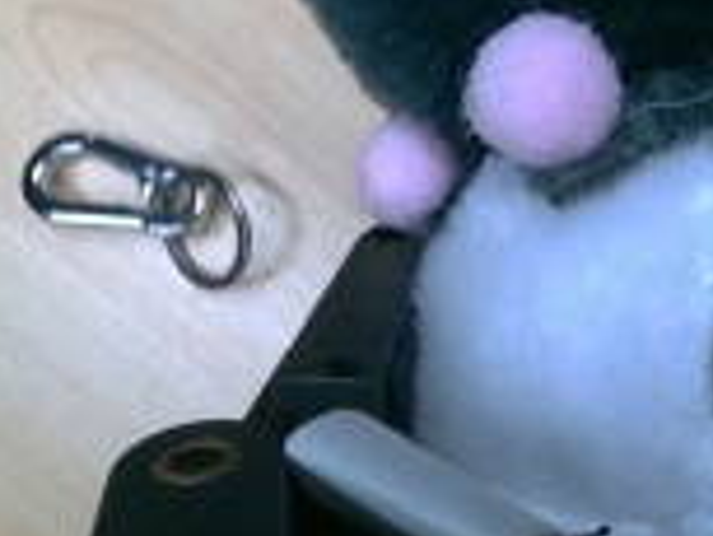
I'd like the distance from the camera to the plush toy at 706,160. around 7 cm
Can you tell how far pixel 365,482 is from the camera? around 7 cm
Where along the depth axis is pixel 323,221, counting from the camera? around 26 cm
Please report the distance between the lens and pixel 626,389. around 7 cm
